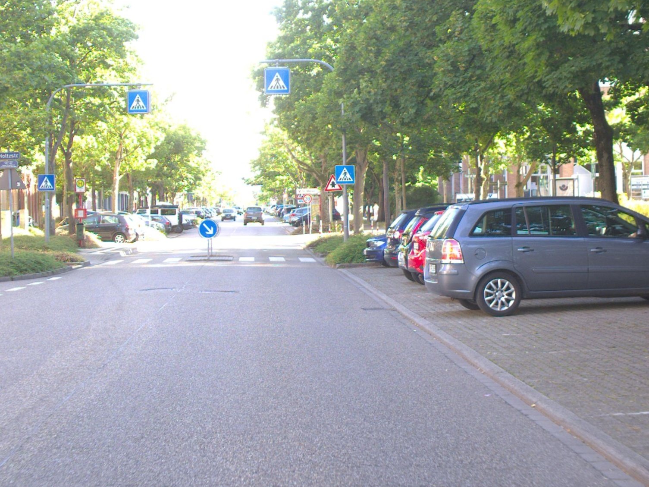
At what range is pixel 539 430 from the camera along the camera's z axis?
10771 millimetres

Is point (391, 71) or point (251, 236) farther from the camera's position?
point (251, 236)

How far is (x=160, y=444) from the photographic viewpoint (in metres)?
9.91

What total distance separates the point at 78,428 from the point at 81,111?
1895 inches

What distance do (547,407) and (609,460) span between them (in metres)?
2.23

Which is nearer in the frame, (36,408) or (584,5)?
(36,408)

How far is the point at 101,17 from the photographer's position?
58.1m

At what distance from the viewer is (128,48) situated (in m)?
57.1

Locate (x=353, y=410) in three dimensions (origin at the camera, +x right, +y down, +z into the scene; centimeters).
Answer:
(23, 131, 1167)

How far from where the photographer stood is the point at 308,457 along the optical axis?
30.6 ft

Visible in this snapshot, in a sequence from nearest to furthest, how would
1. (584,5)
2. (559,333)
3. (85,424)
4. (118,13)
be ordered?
(85,424)
(584,5)
(559,333)
(118,13)

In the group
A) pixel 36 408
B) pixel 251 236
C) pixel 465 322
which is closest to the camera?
pixel 36 408

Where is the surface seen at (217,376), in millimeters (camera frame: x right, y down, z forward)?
(-1024, 1262, 14108)

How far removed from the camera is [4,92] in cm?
4198

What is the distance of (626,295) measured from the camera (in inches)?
812

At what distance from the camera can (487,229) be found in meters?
20.5

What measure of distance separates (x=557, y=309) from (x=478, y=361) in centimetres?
639

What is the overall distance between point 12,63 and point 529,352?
23.8 m

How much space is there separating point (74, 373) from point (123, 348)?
8.48 feet

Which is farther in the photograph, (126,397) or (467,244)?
(467,244)

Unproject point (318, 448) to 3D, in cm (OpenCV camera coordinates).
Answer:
(-4, 134, 971)

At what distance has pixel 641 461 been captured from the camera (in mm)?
9173

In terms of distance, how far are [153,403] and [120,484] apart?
12.1ft
